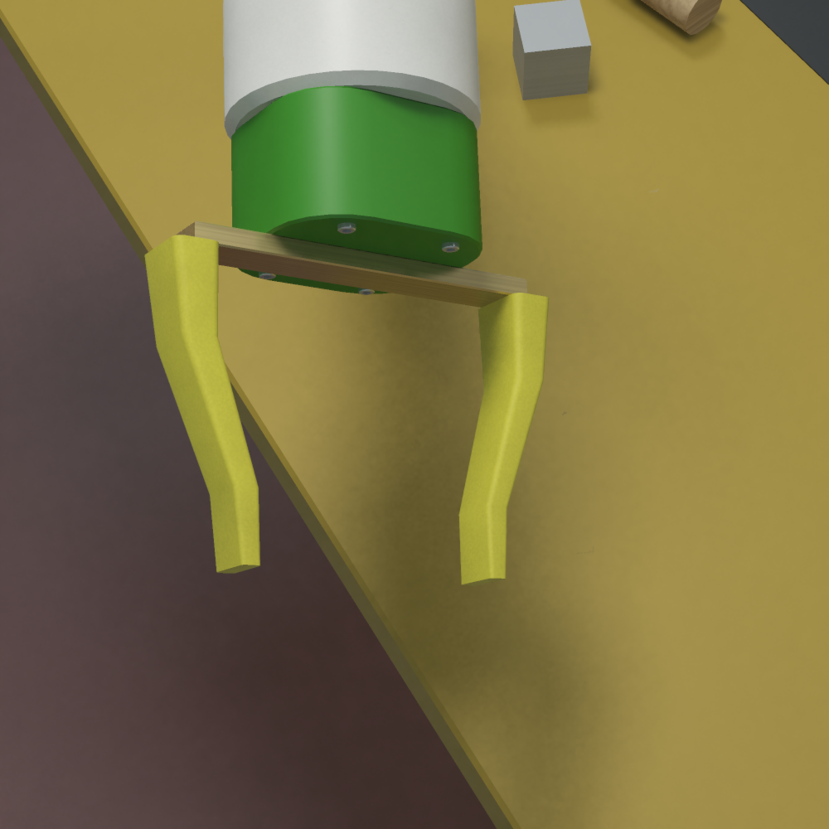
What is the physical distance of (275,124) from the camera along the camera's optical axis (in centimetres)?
45.7

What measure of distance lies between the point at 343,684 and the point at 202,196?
84.5 centimetres

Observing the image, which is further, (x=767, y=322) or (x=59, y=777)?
(x=59, y=777)

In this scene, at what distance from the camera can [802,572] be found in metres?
0.63

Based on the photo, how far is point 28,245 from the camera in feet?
5.91

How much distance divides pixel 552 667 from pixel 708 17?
338 millimetres

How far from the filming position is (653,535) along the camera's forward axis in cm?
63.7

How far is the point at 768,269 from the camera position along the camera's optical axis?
2.315 feet

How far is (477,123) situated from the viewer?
0.48 metres

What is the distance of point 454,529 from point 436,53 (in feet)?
0.76

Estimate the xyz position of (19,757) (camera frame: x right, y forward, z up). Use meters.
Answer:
(-0.350, 1.479, -0.304)

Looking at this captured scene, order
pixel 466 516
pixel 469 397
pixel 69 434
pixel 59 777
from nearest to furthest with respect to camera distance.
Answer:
pixel 466 516 < pixel 469 397 < pixel 59 777 < pixel 69 434

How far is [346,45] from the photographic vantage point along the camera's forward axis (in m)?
0.45

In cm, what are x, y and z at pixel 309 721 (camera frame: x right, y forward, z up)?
(-9.4, 149.0, -27.5)

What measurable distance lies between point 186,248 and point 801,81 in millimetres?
421

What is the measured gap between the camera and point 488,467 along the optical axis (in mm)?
483

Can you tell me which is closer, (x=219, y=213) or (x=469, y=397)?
(x=469, y=397)

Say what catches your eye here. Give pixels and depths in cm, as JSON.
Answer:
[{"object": "block", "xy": [551, 49], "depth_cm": 73.8}]
